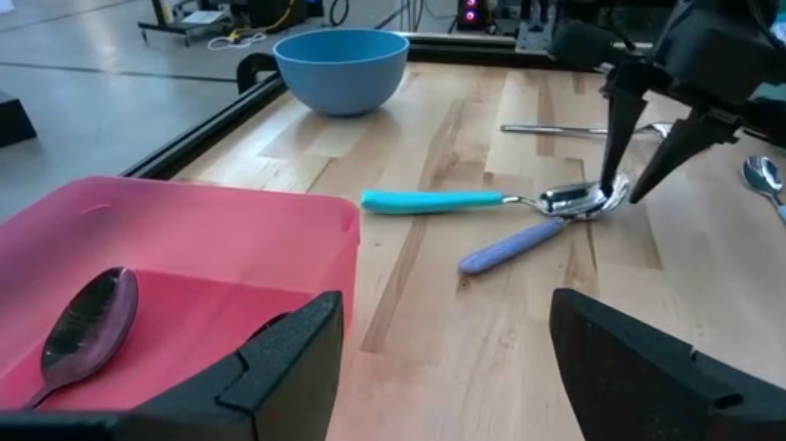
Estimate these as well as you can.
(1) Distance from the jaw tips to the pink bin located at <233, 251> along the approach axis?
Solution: 0.177 metres
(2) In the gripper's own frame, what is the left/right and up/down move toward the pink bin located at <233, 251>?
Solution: 0.117 metres left, 0.061 metres down
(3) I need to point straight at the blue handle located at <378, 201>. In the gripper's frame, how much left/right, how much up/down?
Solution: 0.031 metres left, 0.052 metres down
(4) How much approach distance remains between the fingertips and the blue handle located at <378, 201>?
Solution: 0.255 metres
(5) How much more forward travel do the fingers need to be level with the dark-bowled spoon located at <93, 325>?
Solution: 0.121 metres
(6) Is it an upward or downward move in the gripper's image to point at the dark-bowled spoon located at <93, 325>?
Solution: Down
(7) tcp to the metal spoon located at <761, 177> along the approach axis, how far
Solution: 0.291 metres
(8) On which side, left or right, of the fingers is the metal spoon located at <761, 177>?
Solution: Right
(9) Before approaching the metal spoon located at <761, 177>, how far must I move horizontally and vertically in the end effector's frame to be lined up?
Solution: 0.289 metres right, 0.042 metres down
